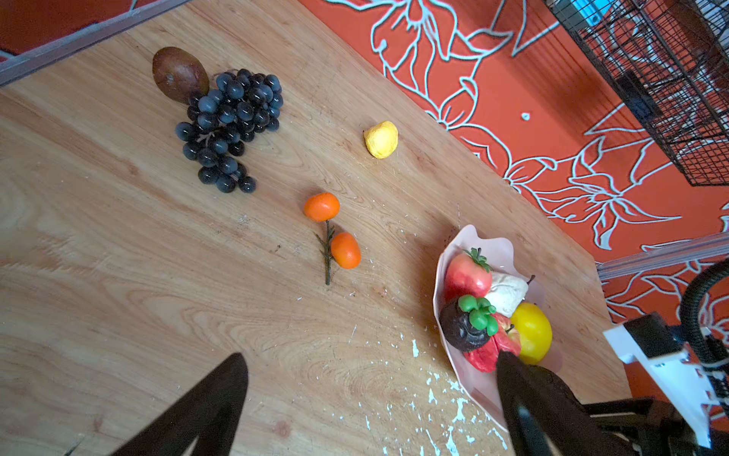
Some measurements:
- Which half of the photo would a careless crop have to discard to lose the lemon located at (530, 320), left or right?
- Right
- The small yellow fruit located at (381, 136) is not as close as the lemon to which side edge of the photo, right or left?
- Right
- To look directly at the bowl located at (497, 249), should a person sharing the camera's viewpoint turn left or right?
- Right
